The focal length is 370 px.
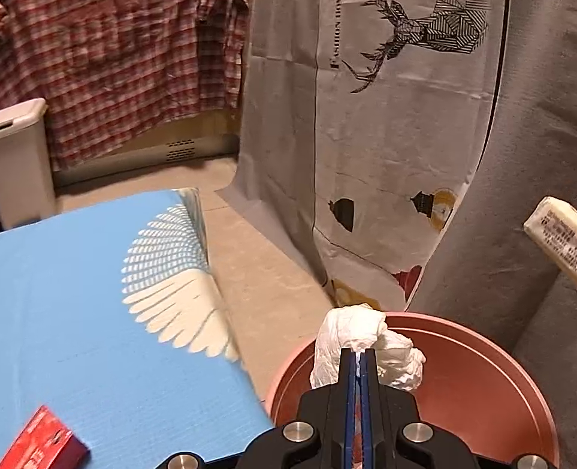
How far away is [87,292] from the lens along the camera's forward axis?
0.975ft

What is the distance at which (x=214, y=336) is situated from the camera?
264 mm

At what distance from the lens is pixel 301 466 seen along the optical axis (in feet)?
0.222

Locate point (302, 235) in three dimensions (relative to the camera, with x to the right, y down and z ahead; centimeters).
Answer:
(3.2, 0.3, 81.3)

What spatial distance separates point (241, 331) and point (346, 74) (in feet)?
1.574

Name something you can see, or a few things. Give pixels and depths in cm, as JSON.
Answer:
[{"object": "crumpled tissue", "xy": [353, 328], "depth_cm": 13.1}]

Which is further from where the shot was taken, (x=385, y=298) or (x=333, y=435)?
(x=385, y=298)

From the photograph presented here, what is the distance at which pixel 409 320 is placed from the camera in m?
0.336

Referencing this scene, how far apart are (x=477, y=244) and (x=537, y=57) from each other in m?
0.188

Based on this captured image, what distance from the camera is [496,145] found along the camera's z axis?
0.974ft

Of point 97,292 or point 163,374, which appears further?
point 97,292

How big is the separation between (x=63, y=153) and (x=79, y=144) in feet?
0.185

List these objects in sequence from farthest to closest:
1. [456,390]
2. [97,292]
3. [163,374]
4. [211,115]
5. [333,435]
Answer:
[211,115], [456,390], [97,292], [163,374], [333,435]

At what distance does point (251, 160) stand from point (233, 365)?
84.3cm

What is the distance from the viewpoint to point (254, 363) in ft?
2.042

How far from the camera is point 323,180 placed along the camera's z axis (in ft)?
2.072

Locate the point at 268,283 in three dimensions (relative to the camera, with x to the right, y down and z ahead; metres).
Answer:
(-0.043, 0.103, 0.786)

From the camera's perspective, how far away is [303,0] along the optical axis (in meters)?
0.576
